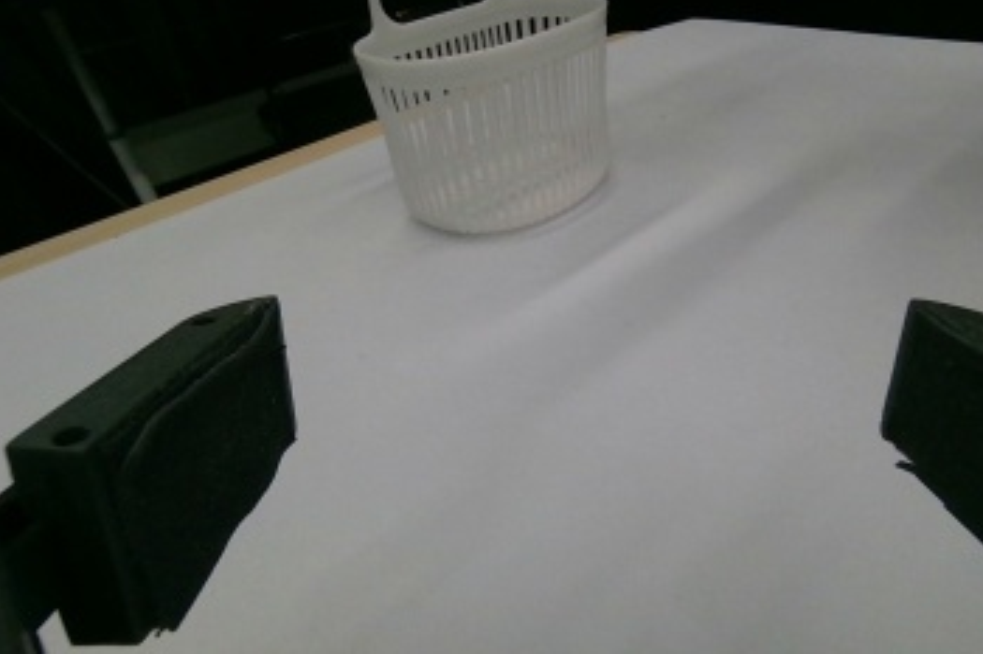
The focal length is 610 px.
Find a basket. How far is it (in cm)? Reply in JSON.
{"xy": [484, 74], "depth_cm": 27.9}
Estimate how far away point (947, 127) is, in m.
0.390
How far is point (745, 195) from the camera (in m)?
0.342
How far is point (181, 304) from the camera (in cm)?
30.7
